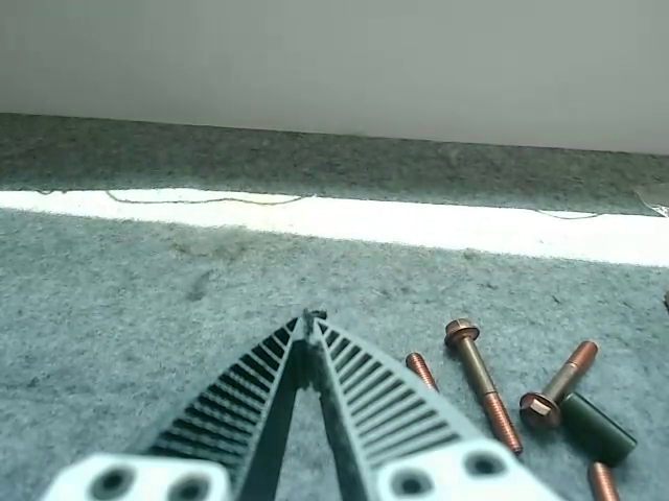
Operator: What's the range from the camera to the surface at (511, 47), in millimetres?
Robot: I'd estimate 417 millimetres.
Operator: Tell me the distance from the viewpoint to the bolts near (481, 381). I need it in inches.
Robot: Estimated at 9.9 inches.
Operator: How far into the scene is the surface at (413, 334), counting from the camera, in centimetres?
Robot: 28.2 centimetres or so.
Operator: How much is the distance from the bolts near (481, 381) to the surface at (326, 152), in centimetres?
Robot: Close to 26.3 centimetres.
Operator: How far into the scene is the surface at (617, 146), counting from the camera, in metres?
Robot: That's 0.479 metres.
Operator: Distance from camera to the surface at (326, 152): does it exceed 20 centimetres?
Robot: Yep
